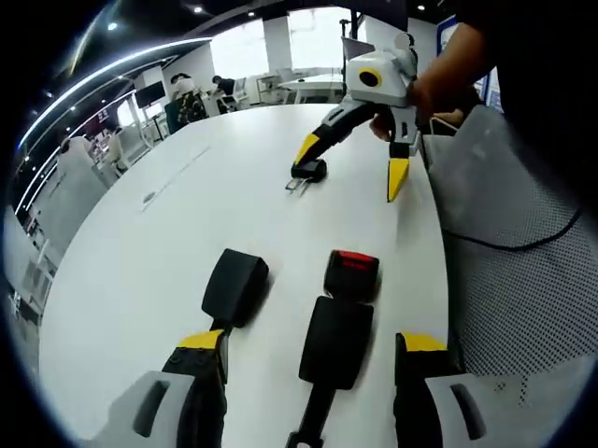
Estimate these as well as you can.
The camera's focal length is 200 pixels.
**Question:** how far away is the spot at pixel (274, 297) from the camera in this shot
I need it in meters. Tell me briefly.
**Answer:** Along the camera's viewing axis, the spot at pixel (274, 297) is 0.196 m out.

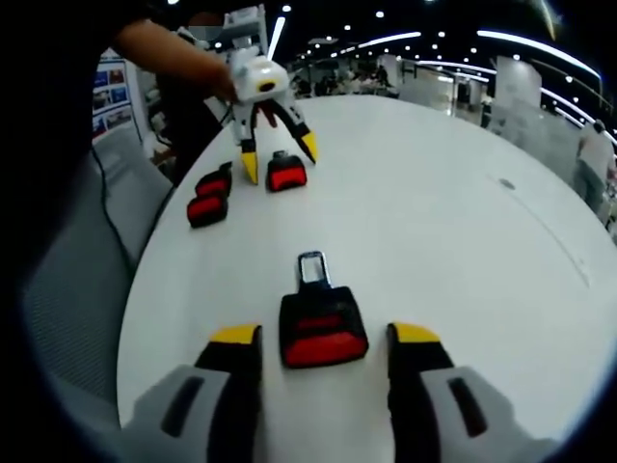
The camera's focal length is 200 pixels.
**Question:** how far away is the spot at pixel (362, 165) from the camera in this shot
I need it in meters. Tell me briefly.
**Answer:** Along the camera's viewing axis, the spot at pixel (362, 165) is 0.312 m out.

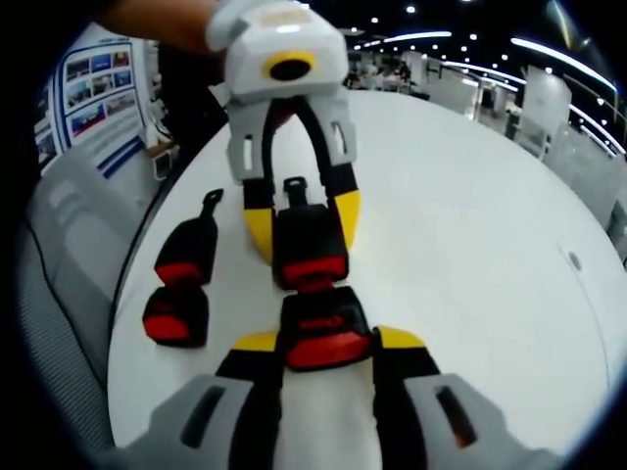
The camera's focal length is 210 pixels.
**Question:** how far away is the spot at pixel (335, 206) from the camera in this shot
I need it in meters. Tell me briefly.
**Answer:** Along the camera's viewing axis, the spot at pixel (335, 206) is 0.153 m out.

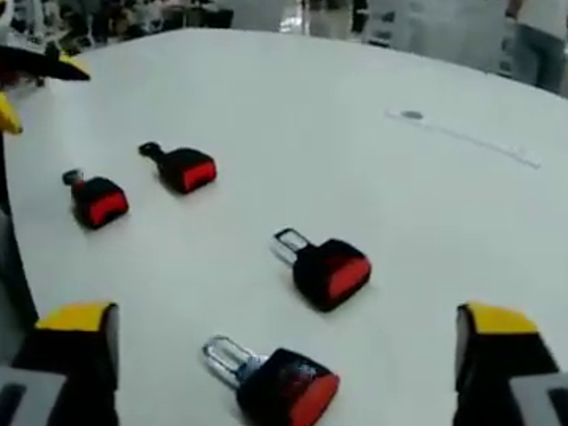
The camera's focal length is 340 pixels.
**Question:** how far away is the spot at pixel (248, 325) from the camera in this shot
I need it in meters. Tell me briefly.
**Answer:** Along the camera's viewing axis, the spot at pixel (248, 325) is 0.242 m out.

